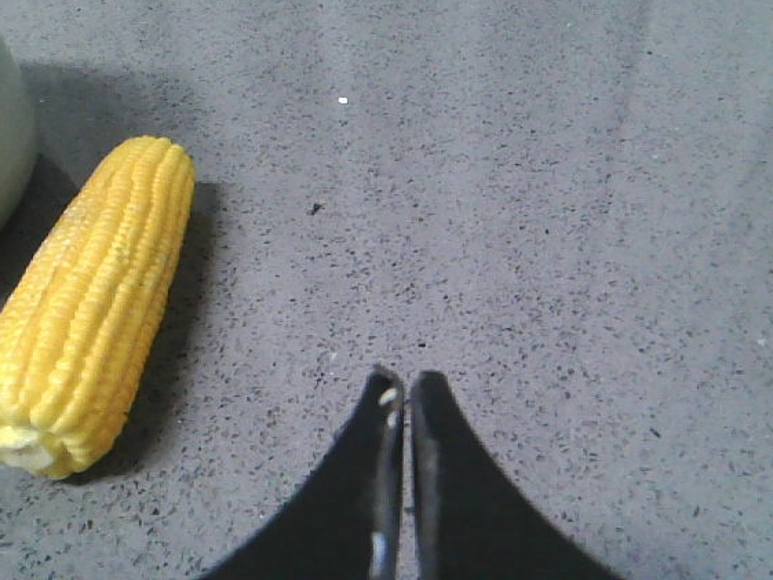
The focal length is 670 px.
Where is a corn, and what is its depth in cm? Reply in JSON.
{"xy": [55, 372], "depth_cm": 21.4}
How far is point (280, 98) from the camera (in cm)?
40.6
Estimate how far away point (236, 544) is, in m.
0.22
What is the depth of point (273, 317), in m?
0.28
